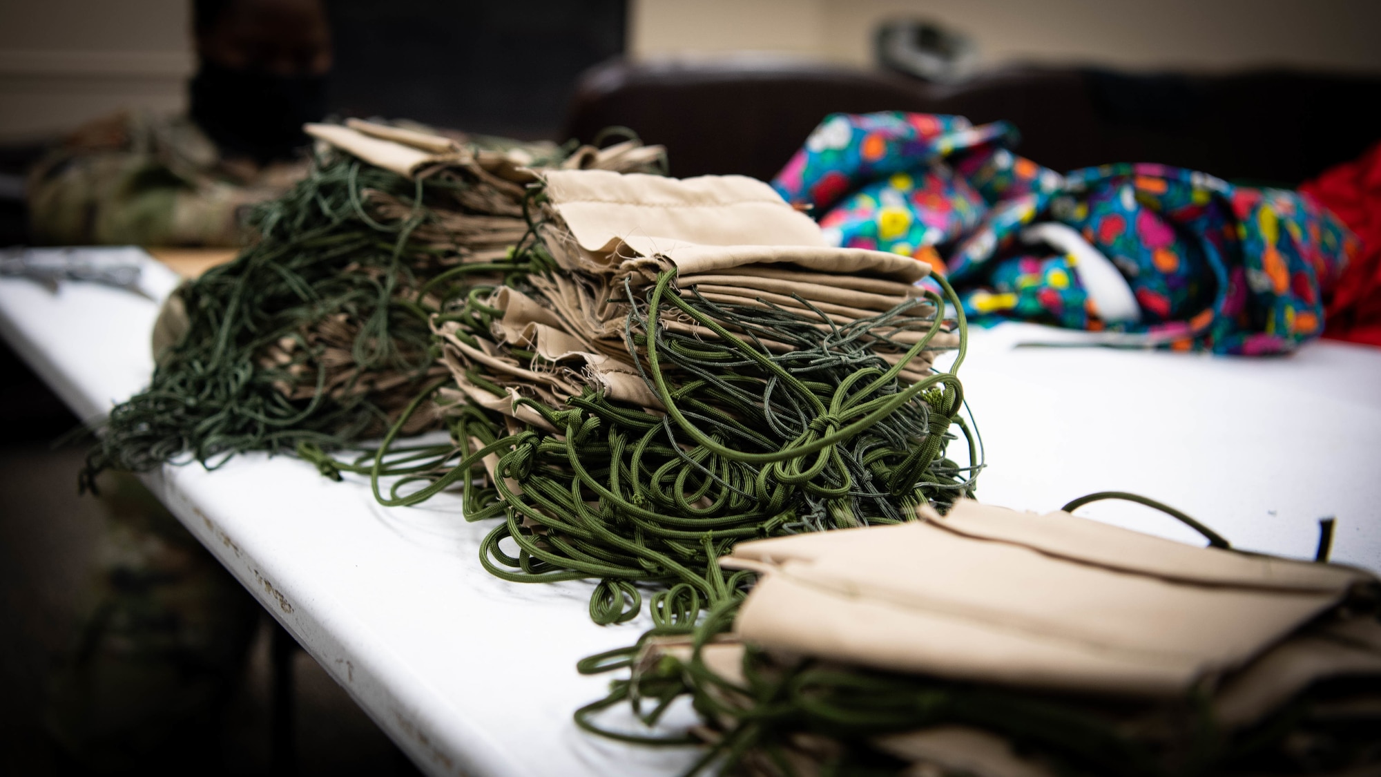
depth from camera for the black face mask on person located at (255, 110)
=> ~122.9 centimeters
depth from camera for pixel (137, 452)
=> ~49.2 centimeters
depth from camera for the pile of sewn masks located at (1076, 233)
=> ~77.6 centimeters
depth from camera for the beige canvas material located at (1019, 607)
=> ~28.4 centimeters
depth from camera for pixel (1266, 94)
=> ~141.6 centimeters
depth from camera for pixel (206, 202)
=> ~108.3 centimeters
